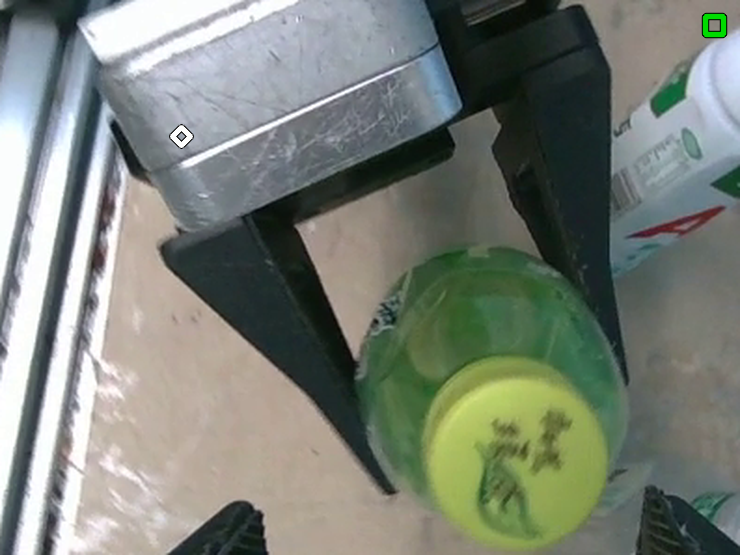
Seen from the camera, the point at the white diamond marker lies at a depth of 0.092 m.
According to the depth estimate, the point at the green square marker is 0.462 m from the camera.
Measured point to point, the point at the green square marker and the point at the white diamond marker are 0.471 m apart.
